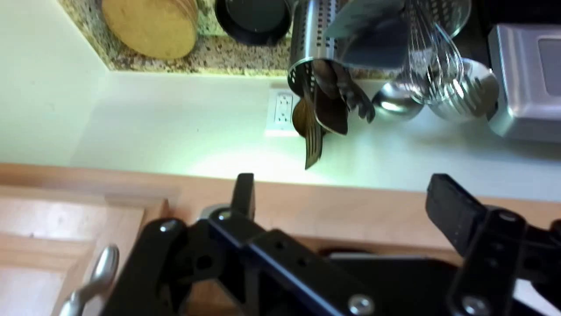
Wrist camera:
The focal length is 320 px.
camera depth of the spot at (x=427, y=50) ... 49.4 cm
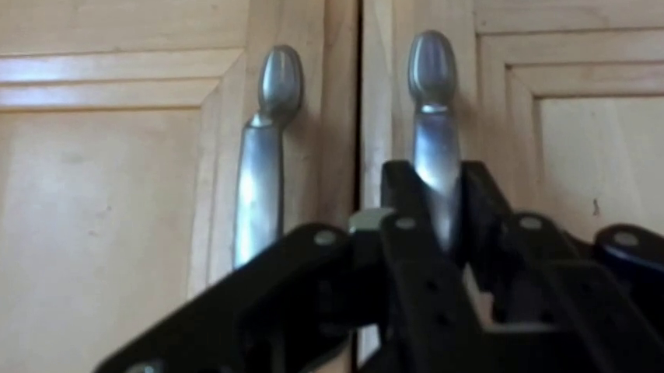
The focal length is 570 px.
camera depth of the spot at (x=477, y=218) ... 15.0 cm
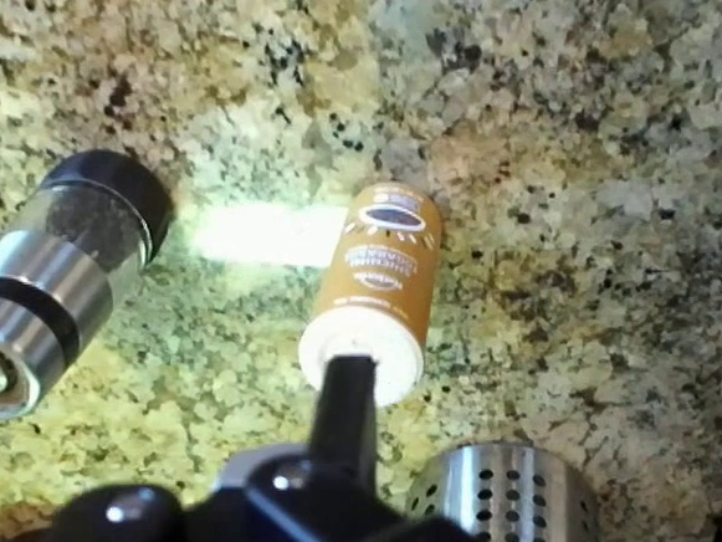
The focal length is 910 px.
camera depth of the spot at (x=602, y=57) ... 39.9 cm
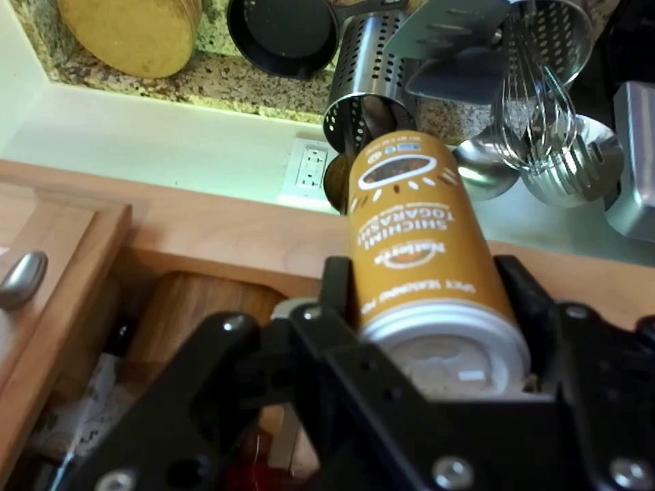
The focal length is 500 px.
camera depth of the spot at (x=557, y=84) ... 50.6 cm
